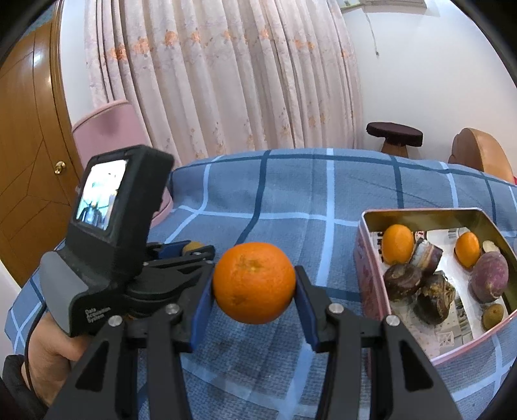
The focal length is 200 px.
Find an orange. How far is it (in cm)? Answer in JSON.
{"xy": [254, 282], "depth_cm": 8.9}
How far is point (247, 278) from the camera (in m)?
0.090
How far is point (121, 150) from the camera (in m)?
0.102
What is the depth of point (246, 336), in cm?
14.1
